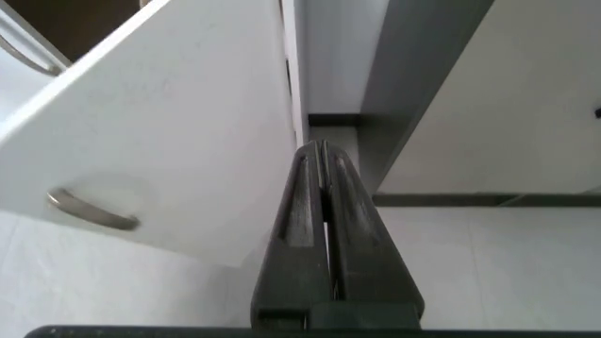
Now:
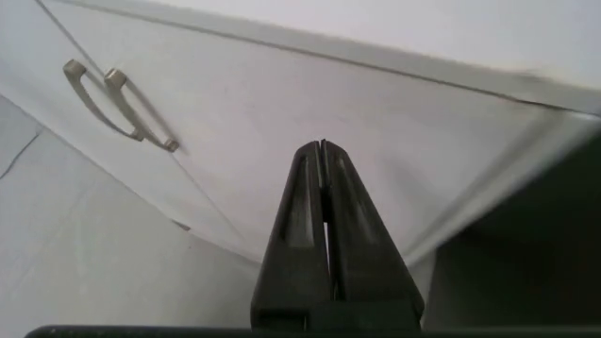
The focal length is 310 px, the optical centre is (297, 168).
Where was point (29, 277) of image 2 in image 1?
out of view
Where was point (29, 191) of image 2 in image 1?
out of view
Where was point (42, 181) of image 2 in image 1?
out of view
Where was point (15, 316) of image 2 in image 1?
out of view
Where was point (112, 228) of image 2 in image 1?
[64, 227]
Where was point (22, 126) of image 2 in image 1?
out of view
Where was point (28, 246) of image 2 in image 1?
out of view
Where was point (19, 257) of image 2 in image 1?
out of view
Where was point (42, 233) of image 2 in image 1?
out of view
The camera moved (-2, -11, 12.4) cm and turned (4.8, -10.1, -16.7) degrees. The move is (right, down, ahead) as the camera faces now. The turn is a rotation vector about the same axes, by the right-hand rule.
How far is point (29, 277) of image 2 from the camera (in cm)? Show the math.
In image 1: out of view, so can't triangulate
Depth by eye: about 95.0 cm
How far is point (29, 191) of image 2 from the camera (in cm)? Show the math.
In image 1: out of view, so can't triangulate
Depth by eye: about 109.2 cm
